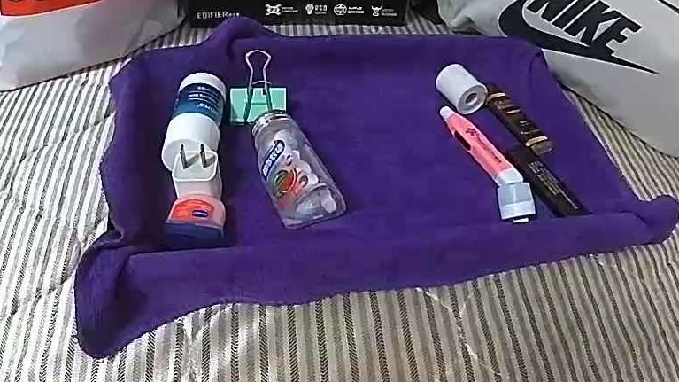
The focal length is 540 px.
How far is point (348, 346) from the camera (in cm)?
29.6
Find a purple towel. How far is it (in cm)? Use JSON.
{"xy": [421, 207], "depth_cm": 35.0}
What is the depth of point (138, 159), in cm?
34.1
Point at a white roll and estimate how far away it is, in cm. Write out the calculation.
Position in the image: (456, 83)
Edge pixels: (441, 69), (480, 108)
Size in the image = sqrt((480 - 441)^2 + (108 - 69)^2) = 55 px
Real size: about 4.3 cm
Distance from the camera = focal length * real size / size in the image = 540 * 4.3 / 55 = 42.2 cm
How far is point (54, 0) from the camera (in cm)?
35.5
